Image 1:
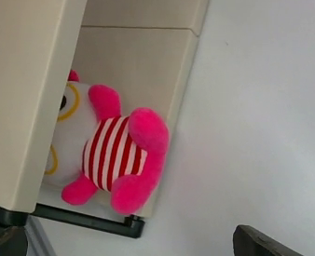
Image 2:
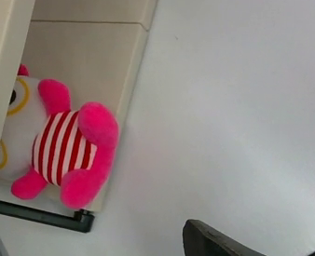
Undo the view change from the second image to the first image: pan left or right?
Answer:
right
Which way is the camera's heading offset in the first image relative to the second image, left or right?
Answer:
left
